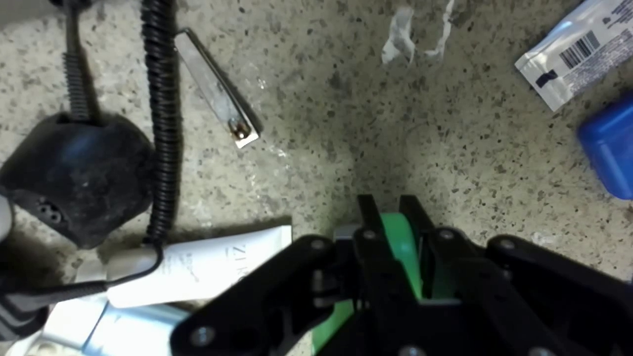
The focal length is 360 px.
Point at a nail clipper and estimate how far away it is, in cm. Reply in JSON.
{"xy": [215, 88], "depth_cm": 16.7}
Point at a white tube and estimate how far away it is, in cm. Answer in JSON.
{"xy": [222, 264], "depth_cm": 19.3}
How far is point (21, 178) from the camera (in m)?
0.15
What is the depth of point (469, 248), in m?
0.12
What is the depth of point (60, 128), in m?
0.16
